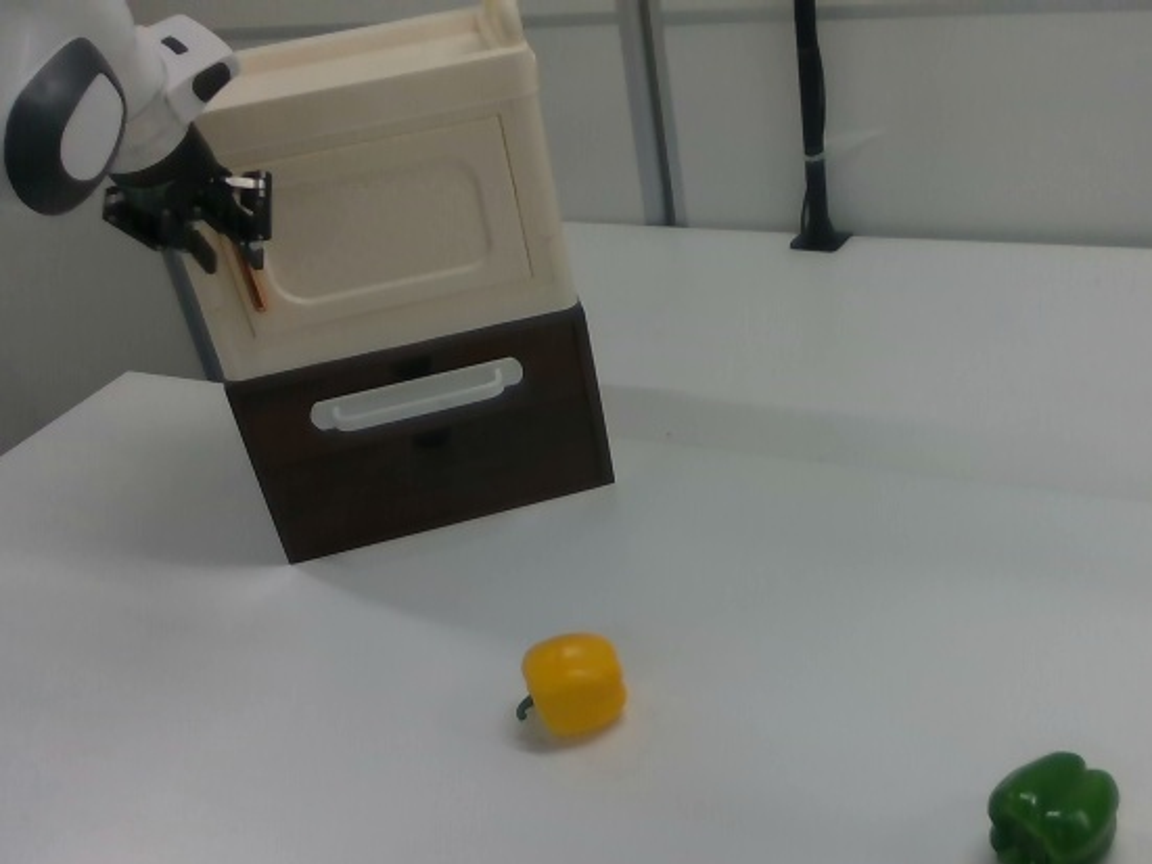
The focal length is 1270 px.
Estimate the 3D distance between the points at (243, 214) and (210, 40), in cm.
16.3
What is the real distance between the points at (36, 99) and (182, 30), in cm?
19.1
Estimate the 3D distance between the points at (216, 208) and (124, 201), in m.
0.072
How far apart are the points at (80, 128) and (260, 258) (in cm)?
29.8
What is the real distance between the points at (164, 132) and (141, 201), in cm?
7.9
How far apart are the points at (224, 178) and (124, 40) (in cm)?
17.1
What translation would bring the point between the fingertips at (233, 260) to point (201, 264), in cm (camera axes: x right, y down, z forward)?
-2.1, 0.7, -1.7
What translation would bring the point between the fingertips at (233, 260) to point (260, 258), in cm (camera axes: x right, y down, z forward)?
2.8, 0.1, -1.4
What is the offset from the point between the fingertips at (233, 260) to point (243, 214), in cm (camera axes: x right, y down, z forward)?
2.5, -2.9, -4.8
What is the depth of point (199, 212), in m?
1.010
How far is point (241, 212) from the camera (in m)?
1.057
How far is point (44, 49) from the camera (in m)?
0.784
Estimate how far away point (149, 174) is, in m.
0.937
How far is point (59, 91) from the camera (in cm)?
78.4
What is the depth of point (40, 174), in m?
0.787
